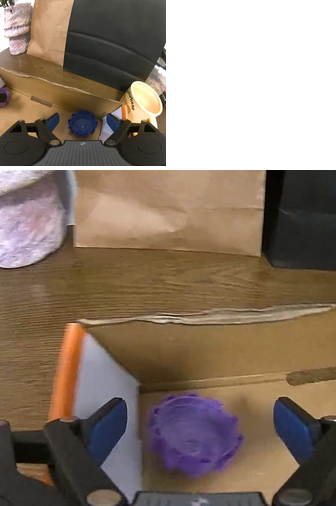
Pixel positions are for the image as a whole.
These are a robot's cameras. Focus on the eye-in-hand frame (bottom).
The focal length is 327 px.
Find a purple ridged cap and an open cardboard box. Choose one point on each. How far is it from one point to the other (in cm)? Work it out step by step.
Purple ridged cap: pixel (194, 438), depth ≈ 17.1 cm
Open cardboard box: pixel (247, 338), depth ≈ 19.5 cm
Offset across the image ≈ 6.3 cm
Depth offset = 19.5 − 17.1 = 2.4 cm
Total distance = √(offset across the image² + depth offset²) = √(6.3² + 2.4²) = 6.7 cm
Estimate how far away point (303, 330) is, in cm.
19.7
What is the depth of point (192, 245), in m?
0.334
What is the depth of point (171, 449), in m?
0.164
